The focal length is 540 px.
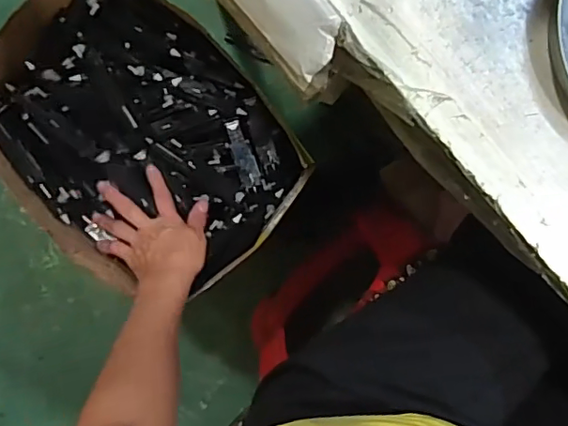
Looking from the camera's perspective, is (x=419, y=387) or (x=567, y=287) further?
(x=419, y=387)

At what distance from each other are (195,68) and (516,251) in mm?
430

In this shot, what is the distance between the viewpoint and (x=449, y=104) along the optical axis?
11.51 inches

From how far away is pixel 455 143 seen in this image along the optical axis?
11.56 inches

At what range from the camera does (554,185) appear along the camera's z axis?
0.964 feet

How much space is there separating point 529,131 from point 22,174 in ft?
1.710

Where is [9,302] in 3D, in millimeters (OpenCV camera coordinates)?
(-457, 153, 985)

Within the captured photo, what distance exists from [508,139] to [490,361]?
18.5cm

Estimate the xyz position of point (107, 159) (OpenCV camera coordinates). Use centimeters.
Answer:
(-18.2, -5.6, 60.1)

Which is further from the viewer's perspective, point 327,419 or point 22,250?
point 22,250

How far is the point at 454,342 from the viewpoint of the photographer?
393 millimetres

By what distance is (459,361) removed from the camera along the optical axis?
391mm

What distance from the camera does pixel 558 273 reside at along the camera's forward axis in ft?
0.975

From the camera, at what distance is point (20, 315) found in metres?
0.984

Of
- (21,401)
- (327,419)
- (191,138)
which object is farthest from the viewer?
(21,401)

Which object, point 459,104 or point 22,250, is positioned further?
point 22,250

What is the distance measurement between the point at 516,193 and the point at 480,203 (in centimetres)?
2.2

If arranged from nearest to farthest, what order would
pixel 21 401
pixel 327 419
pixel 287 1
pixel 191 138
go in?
pixel 287 1
pixel 327 419
pixel 191 138
pixel 21 401

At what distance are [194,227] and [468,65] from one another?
1.235 ft

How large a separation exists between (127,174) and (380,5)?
39.7 cm

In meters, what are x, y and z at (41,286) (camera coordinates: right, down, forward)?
(-0.410, 0.128, 0.997)

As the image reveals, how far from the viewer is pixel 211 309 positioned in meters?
0.997

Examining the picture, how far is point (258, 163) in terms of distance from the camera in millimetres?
614
